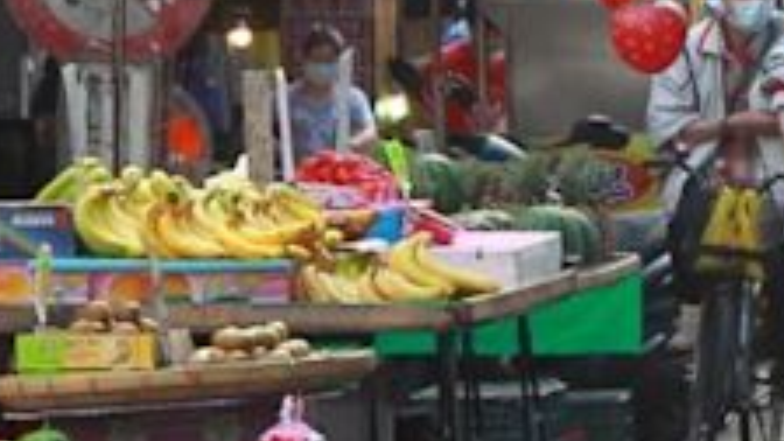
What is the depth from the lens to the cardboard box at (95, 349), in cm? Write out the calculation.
Edge pixels: (13, 353), (158, 347)
Real size parallel to the image plane ≈ 37.5 cm
Size in pixels = √((158 − 13)² + (353 − 347)²) = 145 px
Focal length ≈ 4210 px
Depth = focal length × real size / size in pixels = 4210 × 37.5 / 145 = 1088.8 cm
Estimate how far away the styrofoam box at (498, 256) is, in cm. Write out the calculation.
Edge pixels: (434, 253), (564, 255)
Real size parallel to the image plane ≈ 38.5 cm
Size in pixels = √((564 − 434)² + (255 − 253)²) = 130 px
Depth = focal length × real size / size in pixels = 4210 × 38.5 / 130 = 1246.8 cm
